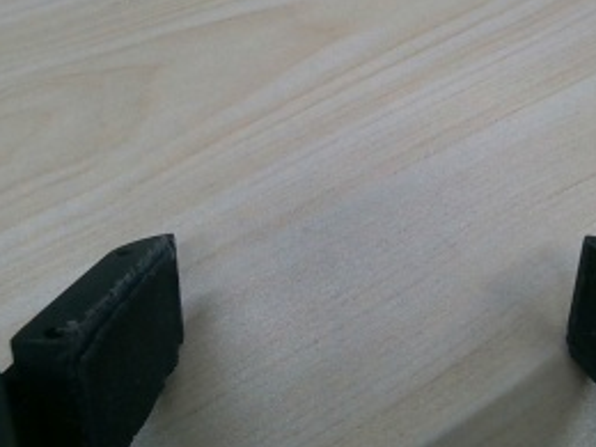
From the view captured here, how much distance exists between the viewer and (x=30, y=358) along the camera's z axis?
62 mm

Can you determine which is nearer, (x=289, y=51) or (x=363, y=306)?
(x=363, y=306)

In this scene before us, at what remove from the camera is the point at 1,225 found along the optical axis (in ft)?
0.422

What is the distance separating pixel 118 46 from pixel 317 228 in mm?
86

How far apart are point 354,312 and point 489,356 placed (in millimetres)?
31

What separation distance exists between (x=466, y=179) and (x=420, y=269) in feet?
0.092

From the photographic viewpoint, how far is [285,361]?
0.357 feet

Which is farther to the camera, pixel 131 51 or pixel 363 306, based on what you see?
pixel 131 51

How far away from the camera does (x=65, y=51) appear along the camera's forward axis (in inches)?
6.06

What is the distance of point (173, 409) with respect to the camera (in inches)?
4.19

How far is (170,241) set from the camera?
9.3 cm

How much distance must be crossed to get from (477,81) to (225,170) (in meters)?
0.076

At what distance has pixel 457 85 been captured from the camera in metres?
0.139

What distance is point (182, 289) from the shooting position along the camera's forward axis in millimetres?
118

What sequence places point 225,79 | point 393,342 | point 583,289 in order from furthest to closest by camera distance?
1. point 225,79
2. point 393,342
3. point 583,289

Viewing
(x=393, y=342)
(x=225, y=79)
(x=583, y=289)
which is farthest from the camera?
(x=225, y=79)

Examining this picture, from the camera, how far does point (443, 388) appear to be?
0.341 feet

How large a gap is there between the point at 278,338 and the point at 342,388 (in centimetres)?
1.8

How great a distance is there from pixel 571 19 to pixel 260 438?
149 millimetres

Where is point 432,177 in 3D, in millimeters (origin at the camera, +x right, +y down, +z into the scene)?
(35, -12, 127)

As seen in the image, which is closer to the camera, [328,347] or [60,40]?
[328,347]

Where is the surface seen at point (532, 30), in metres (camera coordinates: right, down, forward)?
(0.072, -0.059, 0.147)

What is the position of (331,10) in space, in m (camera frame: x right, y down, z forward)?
(0.011, -0.067, 0.156)
